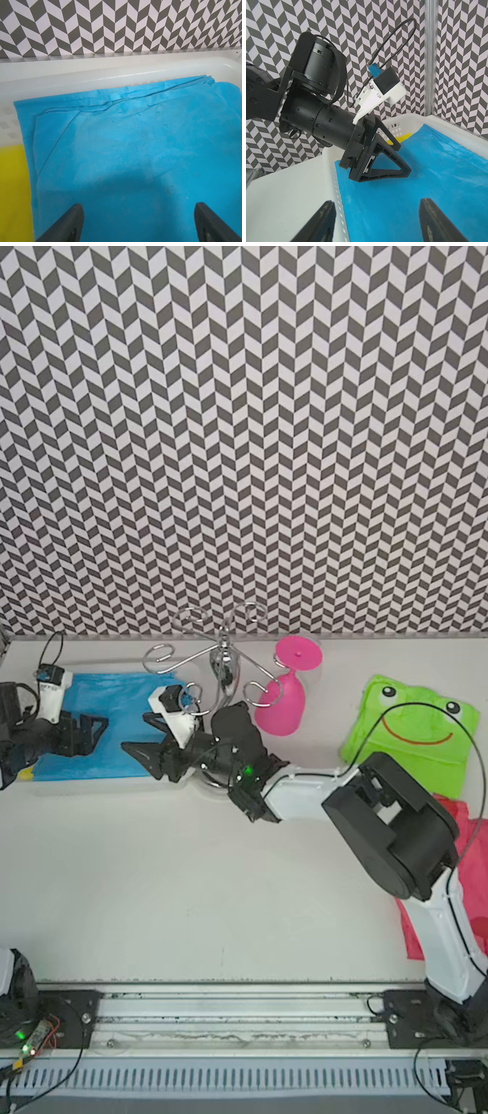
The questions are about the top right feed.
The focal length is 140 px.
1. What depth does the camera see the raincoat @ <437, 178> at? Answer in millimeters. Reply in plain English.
From the lens, the raincoat @ <437, 178> is about 265 millimeters away.
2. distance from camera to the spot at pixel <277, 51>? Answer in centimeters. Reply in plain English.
The spot at pixel <277, 51> has a depth from the camera of 40.2 centimeters.
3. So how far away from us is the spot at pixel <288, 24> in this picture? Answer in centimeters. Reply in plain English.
The spot at pixel <288, 24> lies at roughly 38.8 centimeters from the camera.
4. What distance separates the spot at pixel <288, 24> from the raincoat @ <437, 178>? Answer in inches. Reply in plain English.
distance from the spot at pixel <288, 24> to the raincoat @ <437, 178> is roughly 20.9 inches
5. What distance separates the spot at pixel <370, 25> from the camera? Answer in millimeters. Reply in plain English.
The distance between the lens and the spot at pixel <370, 25> is 464 millimeters.
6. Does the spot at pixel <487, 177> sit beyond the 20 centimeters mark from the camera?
yes
